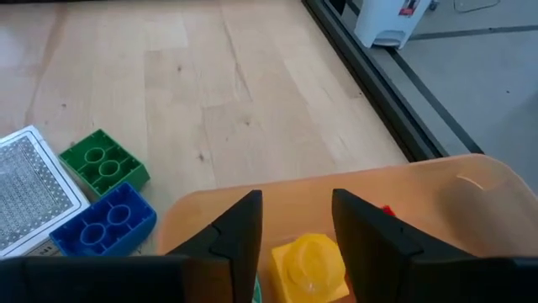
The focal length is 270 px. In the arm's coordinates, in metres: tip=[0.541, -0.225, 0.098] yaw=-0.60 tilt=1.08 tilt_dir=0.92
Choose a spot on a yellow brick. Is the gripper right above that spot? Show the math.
Yellow brick: at (309, 265)
Spot straight below the gripper: (284, 238)
Gap right in the image ≈ 0.009 m
Gap up in the image ≈ -0.017 m
Image right, in the arm's axes = (cos(yaw), sin(yaw)) = (cos(-0.60), sin(-0.60)) = (0.825, -0.565)
Image up, in the arm's axes = (-sin(yaw), cos(yaw)) = (0.565, 0.825)
Move = gap right · image right + gap up · image up = 0.009 · (0.825, -0.565) + (-0.017) · (0.565, 0.825) = (-0.002, -0.019) m
Target = tip + move = (0.541, -0.225) + (-0.002, -0.019) = (0.539, -0.244) m
Length of the move = √((-0.002)² + (-0.019)²) = 0.019 m
Lined up (within 0.02 m)? 0.019 < 0.02, so yes
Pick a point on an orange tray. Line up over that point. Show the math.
Orange tray: at (437, 181)
Spot straight below the gripper: (284, 238)
Gap right in the image ≈ 0.096 m
Gap up in the image ≈ 0.037 m
Image right, in the arm's axes = (cos(yaw), sin(yaw)) = (cos(-0.60), sin(-0.60)) = (0.825, -0.565)
Image up, in the arm's axes = (-sin(yaw), cos(yaw)) = (0.565, 0.825)
Move = gap right · image right + gap up · image up = 0.096 · (0.825, -0.565) + 0.037 · (0.565, 0.825) = (0.100, -0.024) m
Target = tip + move = (0.541, -0.225) + (0.100, -0.024) = (0.641, -0.249) m
Length of the move = √(0.100² + (-0.024)²) = 0.103 m
Lined up before moving (within 0.02 m)? 0.103 ≥ 0.02, so no
